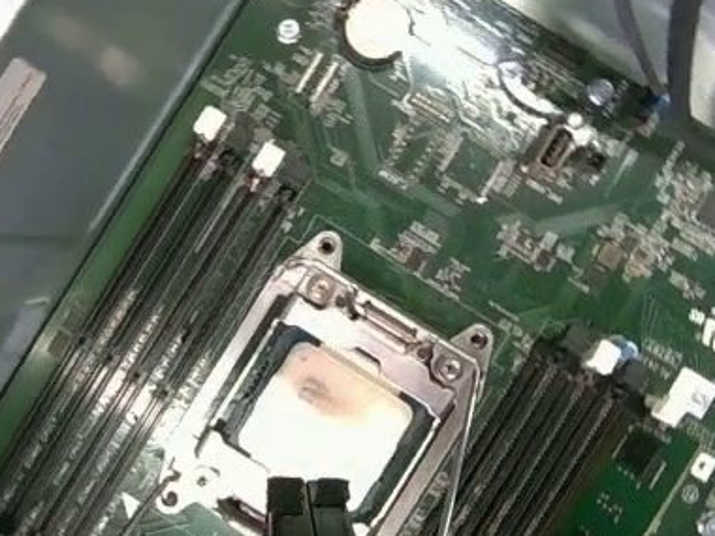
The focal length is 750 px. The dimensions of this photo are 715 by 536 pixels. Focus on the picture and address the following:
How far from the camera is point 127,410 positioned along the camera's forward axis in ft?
0.753

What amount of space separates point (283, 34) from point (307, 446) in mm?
128

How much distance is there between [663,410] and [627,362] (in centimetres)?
1.6

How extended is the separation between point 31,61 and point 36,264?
0.085 meters

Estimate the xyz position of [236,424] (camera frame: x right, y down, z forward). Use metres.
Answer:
(-0.038, 0.049, 0.233)

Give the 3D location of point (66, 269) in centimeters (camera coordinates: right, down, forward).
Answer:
(-8.9, 0.1, 22.0)

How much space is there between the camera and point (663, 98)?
234 mm

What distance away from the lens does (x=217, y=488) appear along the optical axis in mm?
232

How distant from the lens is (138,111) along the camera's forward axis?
0.658ft

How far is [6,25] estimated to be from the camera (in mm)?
83

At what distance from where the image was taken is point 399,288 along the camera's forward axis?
240mm

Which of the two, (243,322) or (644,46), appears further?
(644,46)

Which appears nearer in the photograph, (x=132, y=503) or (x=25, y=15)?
(x=25, y=15)

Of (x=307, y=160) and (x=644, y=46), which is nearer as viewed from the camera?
(x=307, y=160)

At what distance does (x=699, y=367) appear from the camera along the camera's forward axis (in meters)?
0.251

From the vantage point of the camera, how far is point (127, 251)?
22.6cm

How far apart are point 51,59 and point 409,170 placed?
0.133 meters
